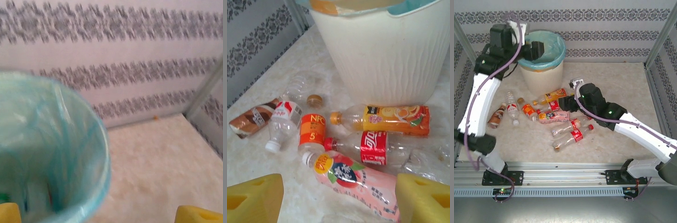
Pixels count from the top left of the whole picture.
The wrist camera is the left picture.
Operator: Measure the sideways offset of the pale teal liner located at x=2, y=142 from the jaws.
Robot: The lateral shift required before the jaws line up with the pale teal liner located at x=2, y=142 is 7.3 inches left.
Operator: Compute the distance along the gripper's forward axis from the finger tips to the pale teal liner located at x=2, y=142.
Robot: Counting only the direction the gripper points, the pale teal liner located at x=2, y=142 is ahead of the jaw tips by 12.4 inches.
